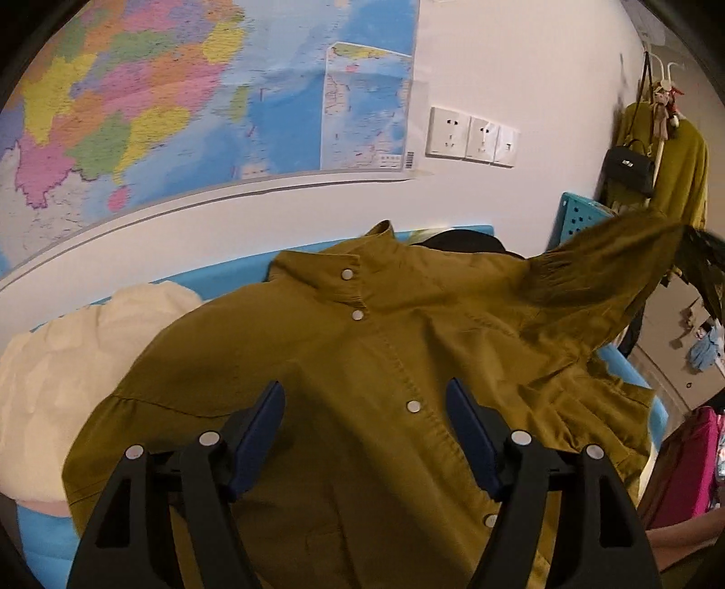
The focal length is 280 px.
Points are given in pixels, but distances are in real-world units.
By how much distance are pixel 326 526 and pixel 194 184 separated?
40.3 cm

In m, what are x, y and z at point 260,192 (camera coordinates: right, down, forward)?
(-0.141, -0.151, 0.354)

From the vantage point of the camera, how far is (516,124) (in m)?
0.434

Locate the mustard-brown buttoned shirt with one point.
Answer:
(384, 362)

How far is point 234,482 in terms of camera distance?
0.193 ft

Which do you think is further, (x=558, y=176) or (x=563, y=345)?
(x=558, y=176)

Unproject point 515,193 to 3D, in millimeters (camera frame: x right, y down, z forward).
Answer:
(372, -256, 562)

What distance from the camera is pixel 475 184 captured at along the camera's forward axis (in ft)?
1.628

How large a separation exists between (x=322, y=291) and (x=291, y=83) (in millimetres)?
282

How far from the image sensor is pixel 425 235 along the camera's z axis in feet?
1.663

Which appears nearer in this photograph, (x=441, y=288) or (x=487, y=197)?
(x=441, y=288)

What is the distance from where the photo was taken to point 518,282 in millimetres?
379

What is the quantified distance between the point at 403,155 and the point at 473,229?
0.837ft

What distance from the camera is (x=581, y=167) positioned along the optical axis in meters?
0.614

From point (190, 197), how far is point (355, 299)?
0.868 feet

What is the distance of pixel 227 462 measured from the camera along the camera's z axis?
0.064 meters

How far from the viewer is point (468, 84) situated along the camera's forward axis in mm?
345

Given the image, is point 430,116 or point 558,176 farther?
point 558,176
